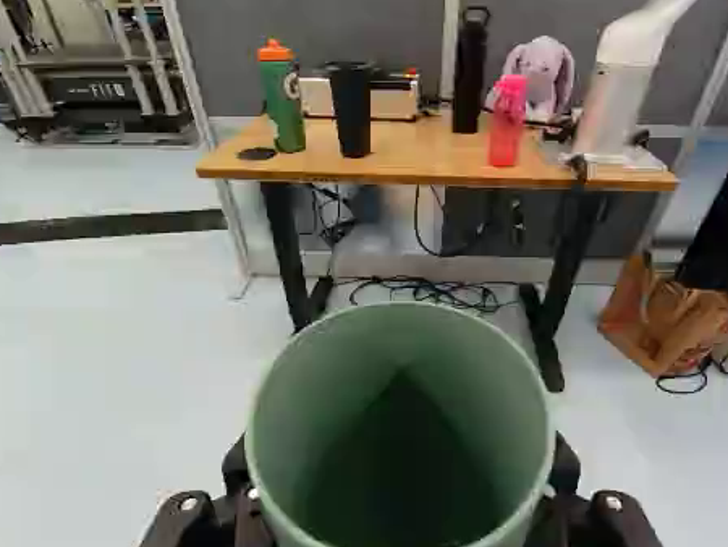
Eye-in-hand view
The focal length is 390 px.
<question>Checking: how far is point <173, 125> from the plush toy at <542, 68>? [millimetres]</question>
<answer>3147mm</answer>
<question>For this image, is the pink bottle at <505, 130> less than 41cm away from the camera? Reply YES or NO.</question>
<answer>NO</answer>
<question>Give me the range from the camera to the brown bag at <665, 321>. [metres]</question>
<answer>1.142m</answer>
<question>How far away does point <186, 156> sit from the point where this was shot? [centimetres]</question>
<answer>321.0cm</answer>
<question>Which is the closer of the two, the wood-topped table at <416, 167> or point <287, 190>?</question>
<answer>the wood-topped table at <416, 167></answer>
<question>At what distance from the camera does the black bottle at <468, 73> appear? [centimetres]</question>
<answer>102.4cm</answer>
